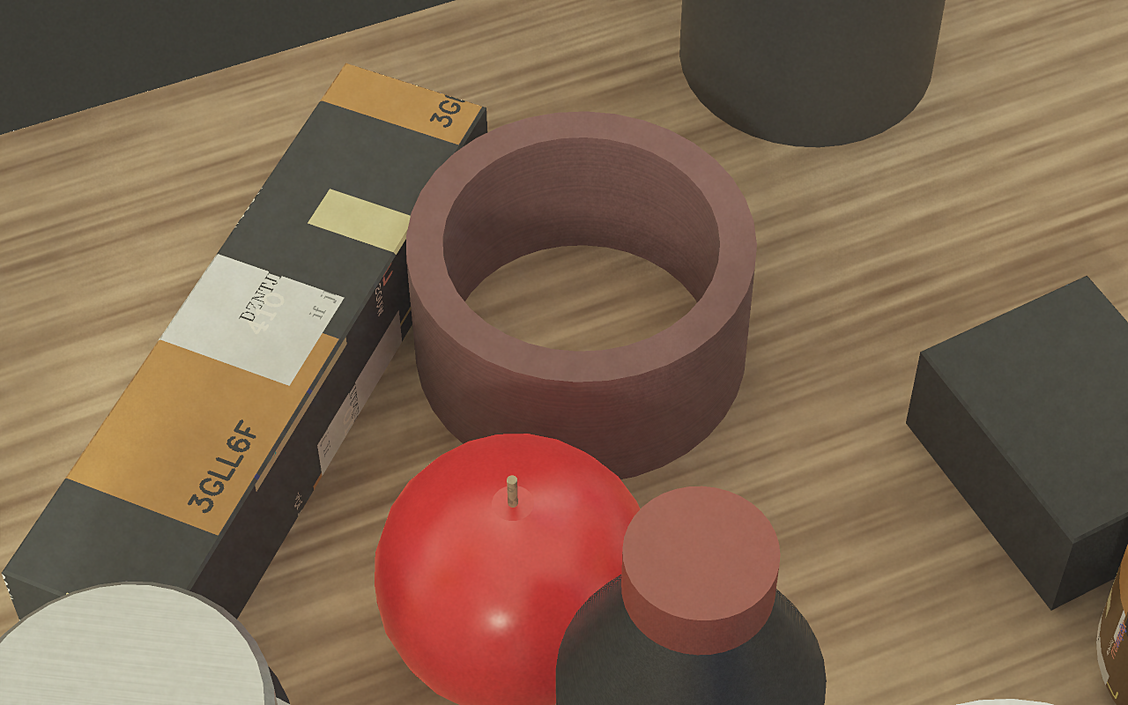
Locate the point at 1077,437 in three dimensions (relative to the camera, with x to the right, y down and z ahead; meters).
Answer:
(0.135, 0.022, 0.597)

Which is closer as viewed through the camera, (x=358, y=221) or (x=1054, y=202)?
(x=358, y=221)

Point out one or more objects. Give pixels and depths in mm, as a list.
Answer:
- box (256, 362): 607 mm

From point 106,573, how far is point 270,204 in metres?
0.125

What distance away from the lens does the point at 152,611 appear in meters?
0.480

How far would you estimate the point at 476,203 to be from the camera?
64.5 cm

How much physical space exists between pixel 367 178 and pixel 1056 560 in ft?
0.716

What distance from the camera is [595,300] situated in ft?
2.198

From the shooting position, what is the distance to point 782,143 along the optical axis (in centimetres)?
70.7

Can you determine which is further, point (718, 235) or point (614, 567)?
point (718, 235)

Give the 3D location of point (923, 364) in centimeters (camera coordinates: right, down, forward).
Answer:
(9.8, 0.3, 61.7)

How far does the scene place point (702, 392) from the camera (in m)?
0.619

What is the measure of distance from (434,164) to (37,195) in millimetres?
133

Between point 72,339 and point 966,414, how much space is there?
258mm

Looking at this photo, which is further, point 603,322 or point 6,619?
point 603,322

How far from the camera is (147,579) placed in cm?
56.7

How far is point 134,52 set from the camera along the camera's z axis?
101.1cm

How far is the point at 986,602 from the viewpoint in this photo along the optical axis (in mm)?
608
